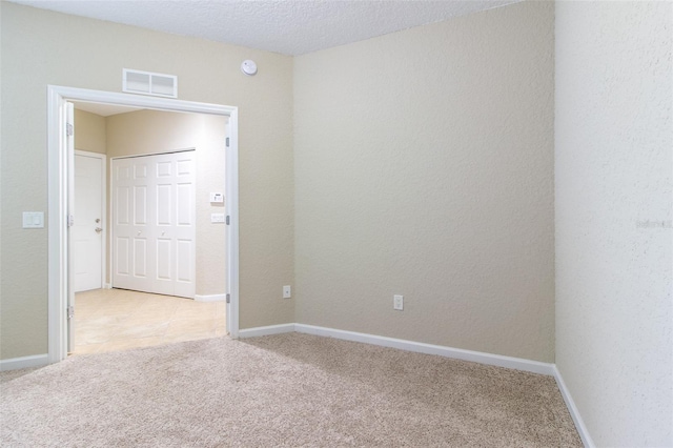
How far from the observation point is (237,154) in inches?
124

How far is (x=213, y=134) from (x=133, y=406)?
355cm

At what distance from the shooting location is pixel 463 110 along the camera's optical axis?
8.75 feet

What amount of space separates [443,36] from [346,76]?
2.79 ft

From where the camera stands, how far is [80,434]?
176 cm

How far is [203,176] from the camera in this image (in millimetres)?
4734

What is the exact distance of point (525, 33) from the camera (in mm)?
2439

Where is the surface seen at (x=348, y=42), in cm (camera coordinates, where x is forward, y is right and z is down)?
(309, 11, -159)

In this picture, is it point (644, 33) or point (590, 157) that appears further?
point (590, 157)

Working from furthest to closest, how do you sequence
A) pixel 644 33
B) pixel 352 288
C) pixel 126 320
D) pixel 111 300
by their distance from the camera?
pixel 111 300, pixel 126 320, pixel 352 288, pixel 644 33

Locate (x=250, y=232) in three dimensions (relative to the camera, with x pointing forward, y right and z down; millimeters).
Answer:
(3215, -779, 81)

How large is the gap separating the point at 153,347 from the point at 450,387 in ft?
7.82

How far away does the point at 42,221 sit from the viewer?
2.60m

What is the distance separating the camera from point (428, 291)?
2814mm

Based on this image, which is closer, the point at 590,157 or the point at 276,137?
the point at 590,157

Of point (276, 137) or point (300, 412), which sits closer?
point (300, 412)

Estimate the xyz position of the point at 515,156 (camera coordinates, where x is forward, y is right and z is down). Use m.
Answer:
(2.48, 1.26, -0.48)

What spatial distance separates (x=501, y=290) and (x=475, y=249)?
0.34 metres

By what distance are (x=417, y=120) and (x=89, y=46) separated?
8.50ft

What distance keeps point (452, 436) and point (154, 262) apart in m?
4.71

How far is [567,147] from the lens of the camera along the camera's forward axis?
2.04 metres

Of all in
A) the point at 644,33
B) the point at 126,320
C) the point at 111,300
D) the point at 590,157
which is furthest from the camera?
the point at 111,300

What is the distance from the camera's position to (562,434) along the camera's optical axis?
1.73 m
